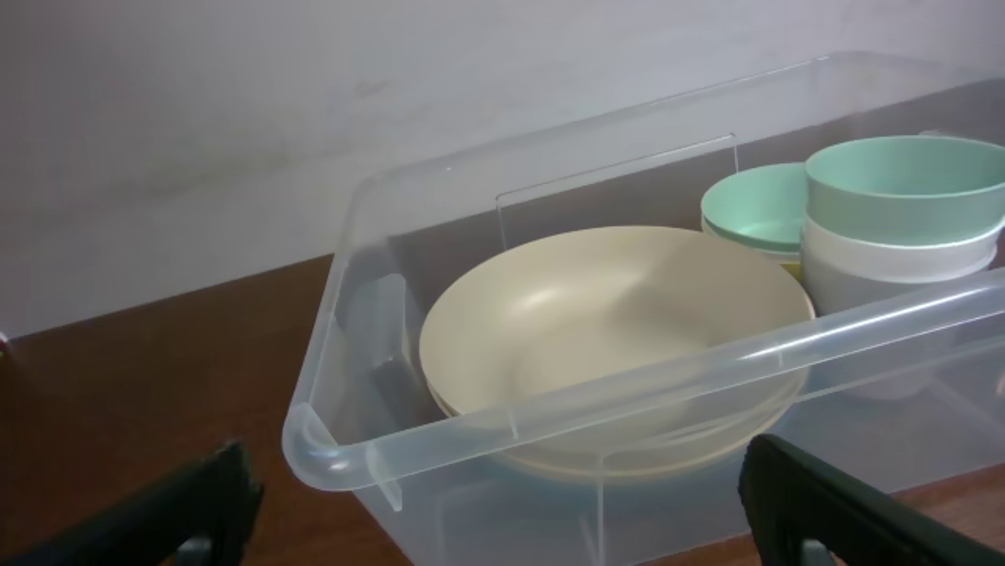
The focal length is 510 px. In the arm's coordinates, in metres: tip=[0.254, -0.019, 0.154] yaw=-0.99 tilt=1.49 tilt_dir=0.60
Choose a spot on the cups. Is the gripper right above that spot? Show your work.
Cups: pixel (903, 197)
Spot straight below the gripper: below the picture
Gap right in the picture ≈ 0.159 m
Gap up in the picture ≈ 0.131 m
Picture right, in the arm's axes = (cos(yaw), sin(yaw)) = (cos(-0.99), sin(-0.99)) = (0.549, -0.836)
Picture up, in the arm's axes = (-sin(yaw), cos(yaw)) = (0.836, 0.549)
Move = gap right · picture right + gap up · picture up = 0.159 · (0.549, -0.836) + 0.131 · (0.836, 0.549) = (0.197, -0.061) m
New position = tip + move = (0.254, -0.019) + (0.197, -0.061) = (0.451, -0.080) m
Distance to move = √(0.197² + (-0.061)²) = 0.206 m
Lined up (within 0.02 m)? 0.206 ≥ 0.02, so no
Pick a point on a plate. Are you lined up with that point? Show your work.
Plate: pixel (611, 323)
Spot straight below the gripper: below the picture
Gap right in the picture ≈ 0.043 m
Gap up in the picture ≈ 0.216 m
Picture right, in the arm's axes = (cos(yaw), sin(yaw)) = (cos(-0.99), sin(-0.99)) = (0.549, -0.836)
Picture up, in the arm's axes = (-sin(yaw), cos(yaw)) = (0.836, 0.549)
Move = gap right · picture right + gap up · picture up = 0.043 · (0.549, -0.836) + 0.216 · (0.836, 0.549) = (0.204, 0.083) m
New position = tip + move = (0.254, -0.019) + (0.204, 0.083) = (0.458, 0.064) m
Distance to move = √(0.204² + 0.083²) = 0.220 m
Lined up (within 0.02 m)? 0.220 ≥ 0.02, so no
